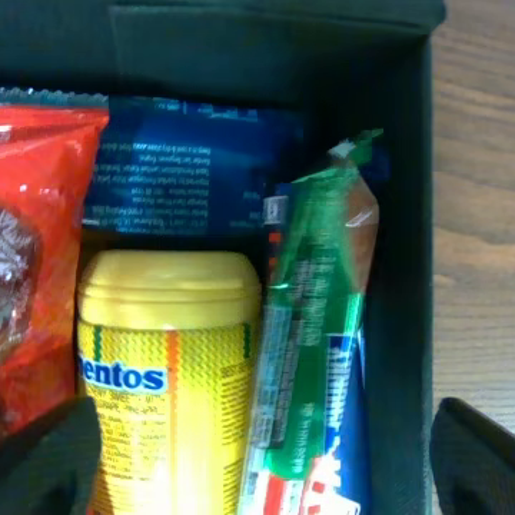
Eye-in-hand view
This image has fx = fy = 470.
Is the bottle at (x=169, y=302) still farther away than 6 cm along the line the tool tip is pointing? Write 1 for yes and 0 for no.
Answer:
0
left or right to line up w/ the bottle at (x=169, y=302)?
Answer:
left
